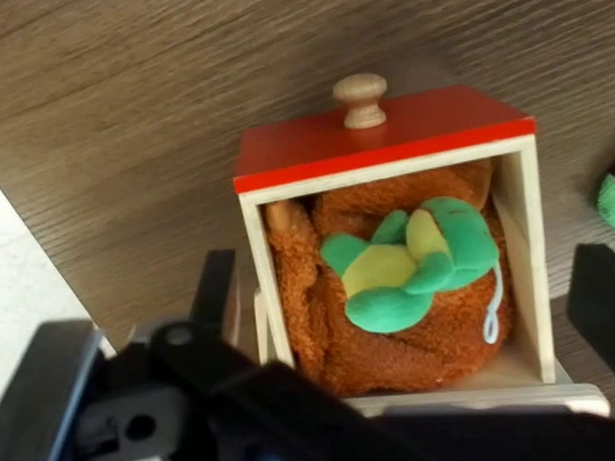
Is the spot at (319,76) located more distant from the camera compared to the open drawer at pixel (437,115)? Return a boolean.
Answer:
true
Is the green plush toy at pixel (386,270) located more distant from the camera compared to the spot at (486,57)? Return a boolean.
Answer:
false
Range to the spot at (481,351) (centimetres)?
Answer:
26.9 centimetres
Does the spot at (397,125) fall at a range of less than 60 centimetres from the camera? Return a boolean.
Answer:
true
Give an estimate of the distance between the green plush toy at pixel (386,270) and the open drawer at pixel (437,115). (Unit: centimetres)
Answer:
7.2 centimetres
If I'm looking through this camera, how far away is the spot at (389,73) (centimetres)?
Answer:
30.6 centimetres
